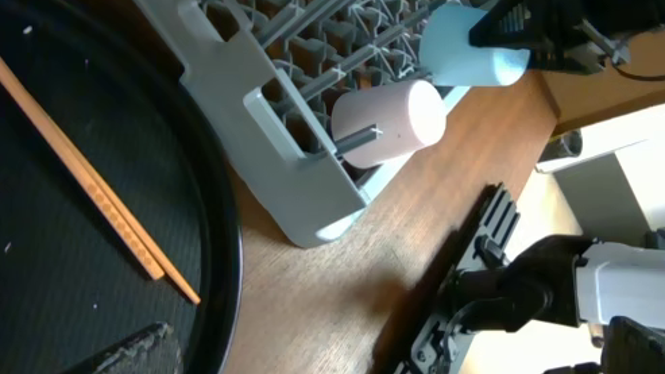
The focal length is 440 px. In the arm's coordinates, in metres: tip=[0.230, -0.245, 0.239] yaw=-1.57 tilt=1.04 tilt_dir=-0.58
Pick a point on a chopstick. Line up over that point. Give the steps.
Chopstick: at (155, 262)
Spot straight below the gripper: (113, 340)
Gap right in the picture ≈ 0.014 m
Gap up in the picture ≈ 0.049 m
Picture right, in the arm's axes = (cos(yaw), sin(yaw)) = (cos(-1.57), sin(-1.57)) = (0.001, -1.000)
Picture up, in the arm's axes = (-sin(yaw), cos(yaw)) = (1.000, 0.001)
Move = gap right · picture right + gap up · picture up = 0.014 · (0.001, -1.000) + 0.049 · (1.000, 0.001) = (0.049, -0.014) m
New position = tip + move = (0.230, -0.245) + (0.049, -0.014) = (0.279, -0.259) m
Distance to move = √(0.049² + (-0.014)²) = 0.051 m
Lined up already (within 0.02 m)? 0.051 ≥ 0.02, so no
